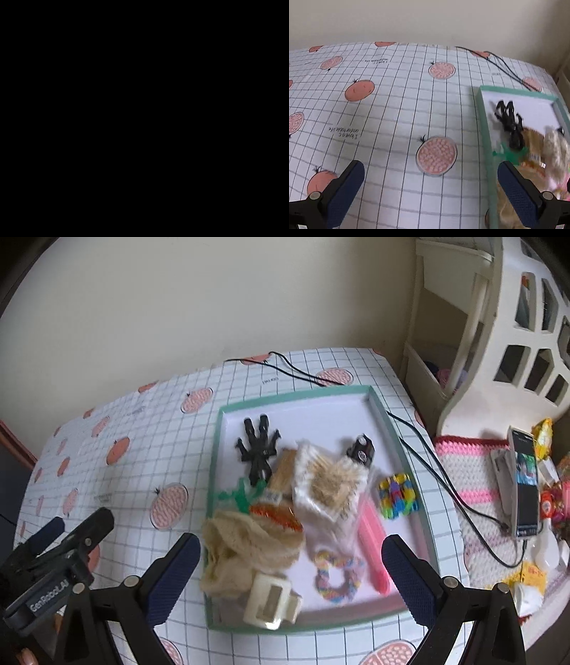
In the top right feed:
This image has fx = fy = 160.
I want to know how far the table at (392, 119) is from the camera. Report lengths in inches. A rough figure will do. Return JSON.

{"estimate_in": 11}

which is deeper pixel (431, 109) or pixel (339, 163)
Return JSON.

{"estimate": "pixel (431, 109)"}

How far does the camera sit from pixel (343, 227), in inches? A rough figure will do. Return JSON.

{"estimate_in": 6}

